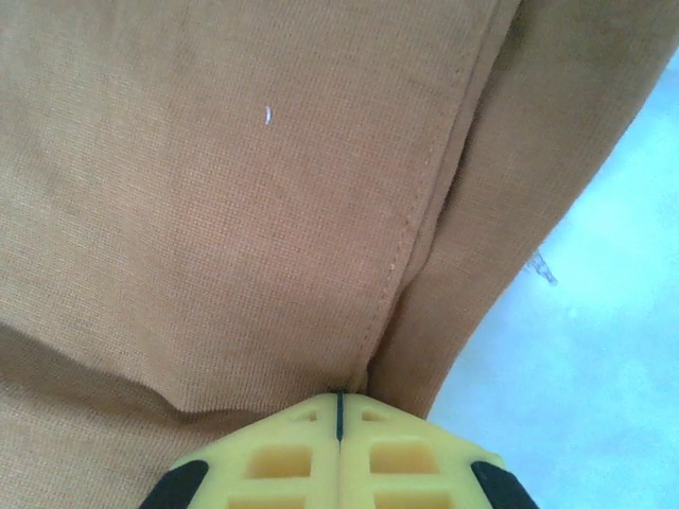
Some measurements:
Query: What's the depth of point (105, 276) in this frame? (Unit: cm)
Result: The depth is 10.1 centimeters.
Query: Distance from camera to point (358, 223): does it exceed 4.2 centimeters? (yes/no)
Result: yes
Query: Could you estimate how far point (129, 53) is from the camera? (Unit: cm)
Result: Approximately 9.7 centimeters.
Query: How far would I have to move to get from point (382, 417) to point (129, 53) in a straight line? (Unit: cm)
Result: Close to 9.8 centimeters.
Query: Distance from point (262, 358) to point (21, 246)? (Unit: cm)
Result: Somewhere around 6.6 centimeters.
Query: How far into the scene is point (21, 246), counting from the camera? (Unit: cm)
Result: Close to 10.1 centimeters.
